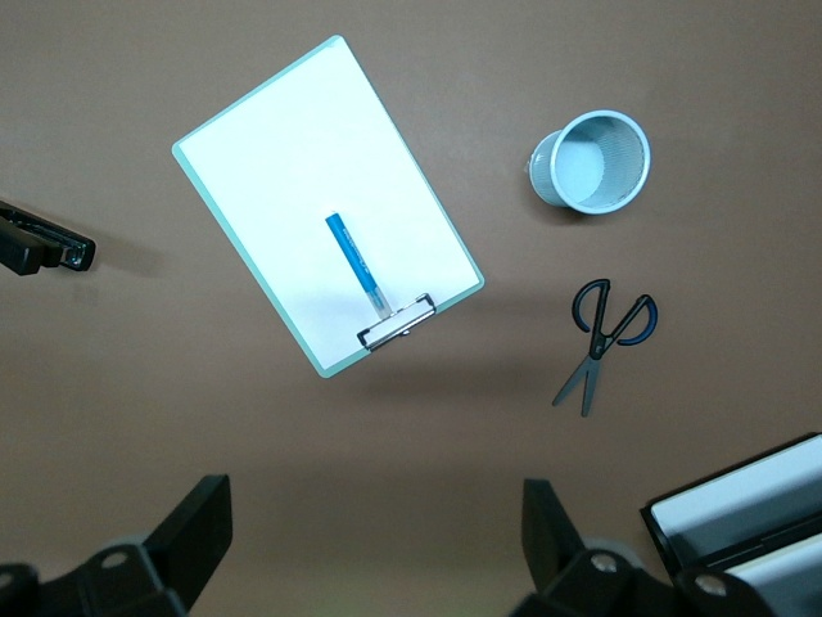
**Question:** How far does the camera sit from the blue marker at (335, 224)?
**Answer:** 53.9 cm.

**Question:** Vertical misalignment, gripper frame, to the blue marker: how much and which way?
**Answer:** 10.9 cm up.

**Question:** Would you say the blue marker is left or right of the gripper?
**Answer:** Left.

